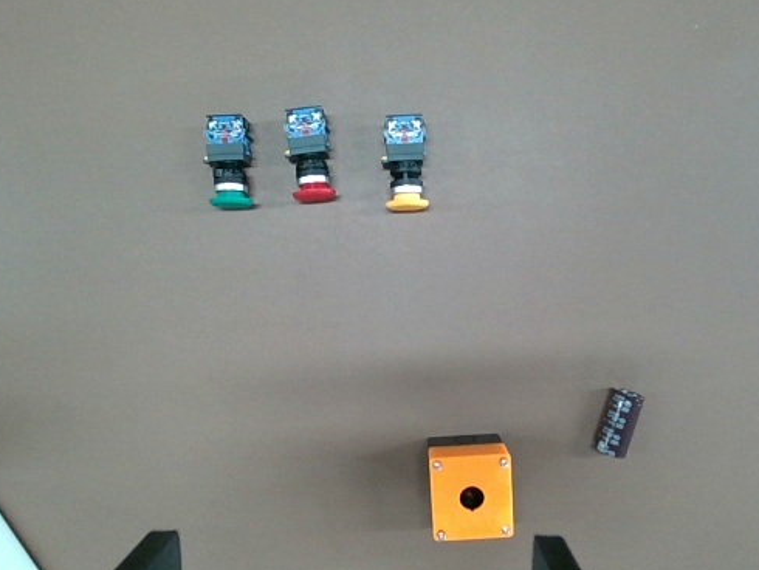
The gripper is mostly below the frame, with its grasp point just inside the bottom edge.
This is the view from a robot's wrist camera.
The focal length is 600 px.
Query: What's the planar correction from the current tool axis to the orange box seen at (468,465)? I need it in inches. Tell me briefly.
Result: The gripper should go 2.9 inches right and 3.9 inches down.
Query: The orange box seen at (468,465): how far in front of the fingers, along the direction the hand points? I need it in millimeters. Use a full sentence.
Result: In the gripper's forward direction, the gap from the tips to the orange box seen at (468,465) measures 354 millimeters.
